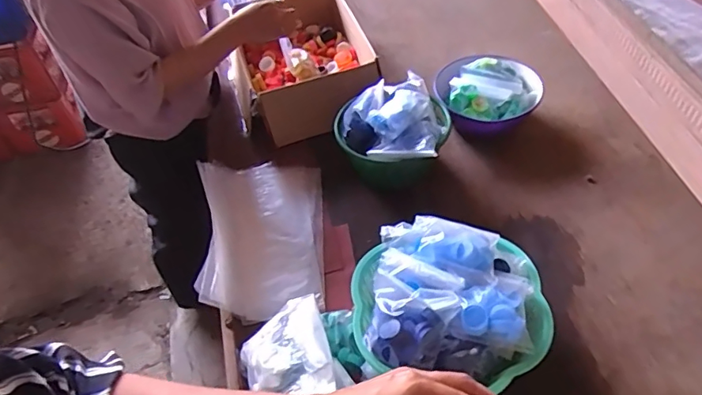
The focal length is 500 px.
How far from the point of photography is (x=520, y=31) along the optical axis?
1.21 m

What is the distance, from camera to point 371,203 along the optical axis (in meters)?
0.94

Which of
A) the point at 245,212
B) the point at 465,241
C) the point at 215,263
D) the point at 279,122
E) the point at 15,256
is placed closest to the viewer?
the point at 465,241

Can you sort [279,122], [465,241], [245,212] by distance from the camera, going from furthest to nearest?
[279,122]
[245,212]
[465,241]

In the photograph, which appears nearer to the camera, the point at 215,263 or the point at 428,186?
the point at 215,263

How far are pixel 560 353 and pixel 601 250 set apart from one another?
200mm

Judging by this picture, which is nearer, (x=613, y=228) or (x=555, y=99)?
(x=613, y=228)

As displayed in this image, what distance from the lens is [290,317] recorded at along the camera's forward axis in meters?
0.70

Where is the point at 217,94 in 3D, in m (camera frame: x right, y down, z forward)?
(-0.277, -0.215, 1.048)

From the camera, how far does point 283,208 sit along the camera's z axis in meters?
0.90

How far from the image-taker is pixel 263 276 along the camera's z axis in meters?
0.81

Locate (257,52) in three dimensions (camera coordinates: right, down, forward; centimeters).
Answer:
(-21.5, -33.2, 115.5)

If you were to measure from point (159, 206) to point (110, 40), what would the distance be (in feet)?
1.44

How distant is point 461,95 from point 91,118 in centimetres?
70.8

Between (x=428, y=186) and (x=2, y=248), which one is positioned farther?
(x=2, y=248)

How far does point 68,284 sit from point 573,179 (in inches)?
67.25

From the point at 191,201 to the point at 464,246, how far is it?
705mm

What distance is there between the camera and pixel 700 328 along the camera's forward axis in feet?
2.36

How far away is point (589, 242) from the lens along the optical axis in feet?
2.66

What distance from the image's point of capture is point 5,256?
182.6 cm

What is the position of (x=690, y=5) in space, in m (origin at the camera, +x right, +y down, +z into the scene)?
(0.357, -0.201, 0.529)

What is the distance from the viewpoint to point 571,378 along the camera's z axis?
2.229 ft

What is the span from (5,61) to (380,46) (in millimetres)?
1408
